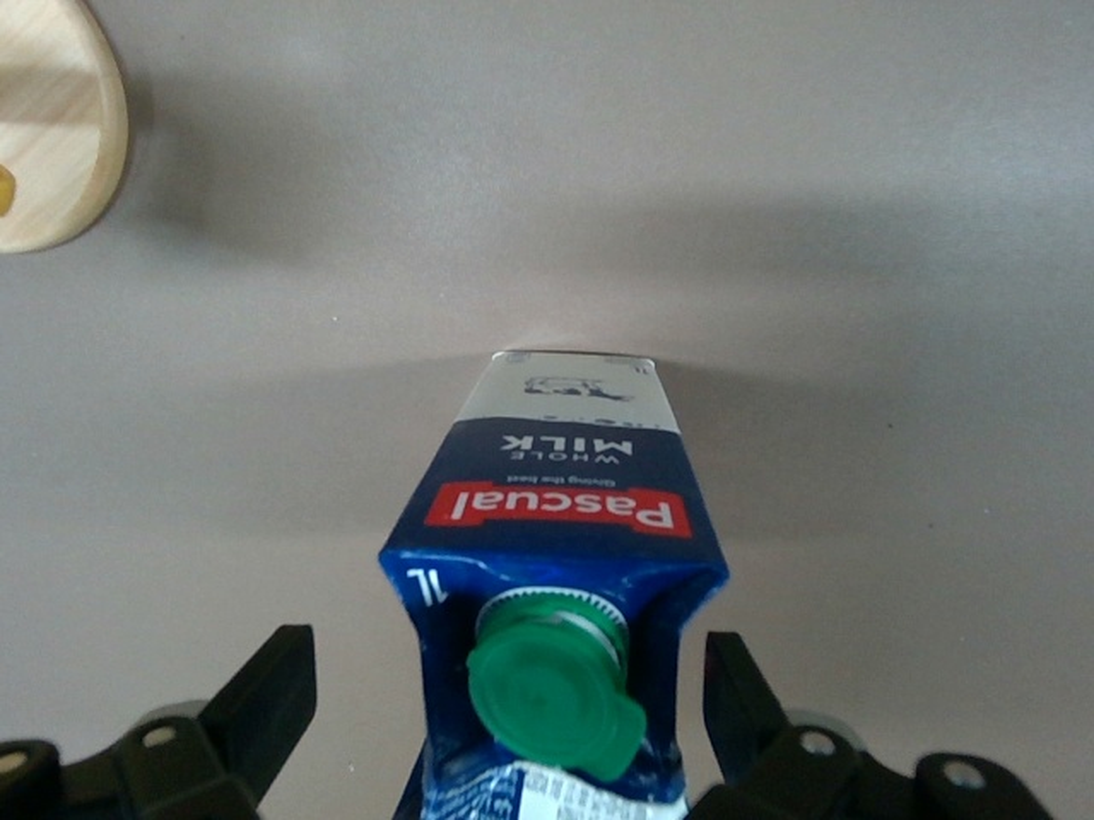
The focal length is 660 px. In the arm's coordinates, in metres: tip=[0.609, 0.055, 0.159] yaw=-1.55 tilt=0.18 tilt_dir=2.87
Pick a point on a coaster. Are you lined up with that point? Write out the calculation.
Coaster: pixel (60, 122)
Spot straight below the gripper: (510, 667)
Error right in the picture ~ -0.202 m
Error up in the picture ~ 0.155 m
Picture right, in the arm's axes = (cos(yaw), sin(yaw)) = (cos(-1.55), sin(-1.55)) = (0.021, -1.000)
Picture up, in the arm's axes = (-sin(yaw), cos(yaw)) = (1.000, 0.021)
Move = error right * picture right + error up * picture up = -0.202 * (0.021, -1.000) + 0.155 * (1.000, 0.021) = (0.151, 0.205) m
New position = tip + move = (0.609, 0.055) + (0.151, 0.205) = (0.760, 0.260) m
Distance to move = sqrt(0.151**2 + 0.205**2) = 0.255 m
Lined up (within 0.02 m)? 0.255 >= 0.02, so no
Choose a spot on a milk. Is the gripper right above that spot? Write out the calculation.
Milk: pixel (556, 564)
Spot straight below the gripper: (510, 667)
Error right in the picture ~ 0.013 m
Error up in the picture ~ 0.040 m
Picture right, in the arm's axes = (cos(yaw), sin(yaw)) = (cos(-1.55), sin(-1.55)) = (0.021, -1.000)
Picture up, in the arm's axes = (-sin(yaw), cos(yaw)) = (1.000, 0.021)
Move = error right * picture right + error up * picture up = 0.013 * (0.021, -1.000) + 0.040 * (1.000, 0.021) = (0.040, -0.012) m
New position = tip + move = (0.609, 0.055) + (0.040, -0.012) = (0.649, 0.043) m
Distance to move = sqrt(0.040**2 + (-0.012)**2) = 0.042 m
Lined up (within 0.02 m)? 0.042 >= 0.02, so no
